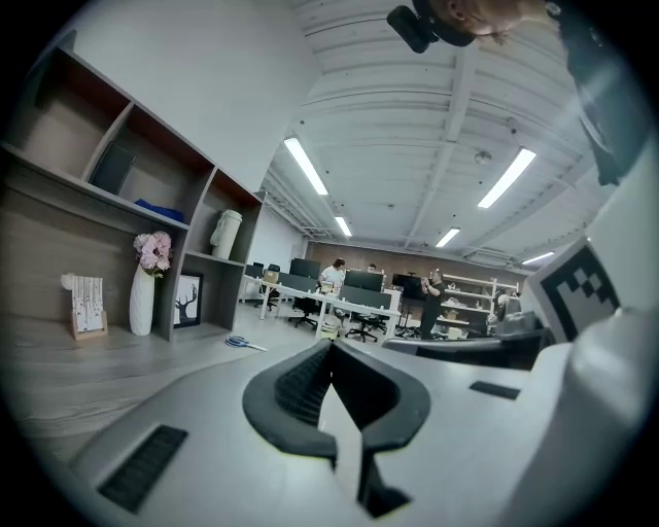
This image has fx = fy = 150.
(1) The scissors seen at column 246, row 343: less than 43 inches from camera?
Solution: yes
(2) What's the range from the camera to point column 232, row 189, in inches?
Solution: 20 inches, roughly.
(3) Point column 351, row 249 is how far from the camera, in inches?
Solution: The depth is 203 inches.
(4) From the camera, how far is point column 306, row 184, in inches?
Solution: Its depth is about 117 inches.
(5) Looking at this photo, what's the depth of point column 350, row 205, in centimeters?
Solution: Around 349 centimeters.
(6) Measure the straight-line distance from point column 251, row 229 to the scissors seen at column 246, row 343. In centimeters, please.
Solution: Looks like 44 centimeters.
